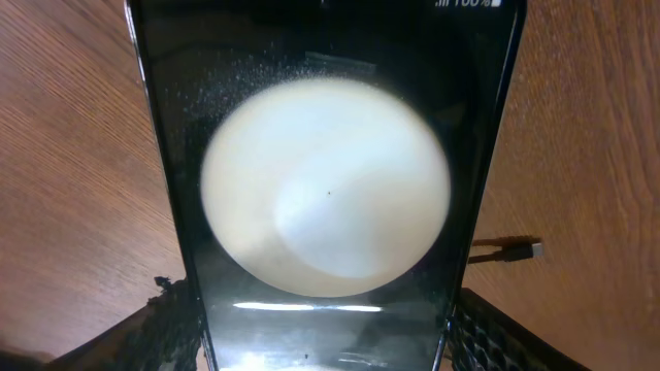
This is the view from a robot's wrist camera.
- distance, fingertips to the phone @ <325, 196> (inches): 1.5
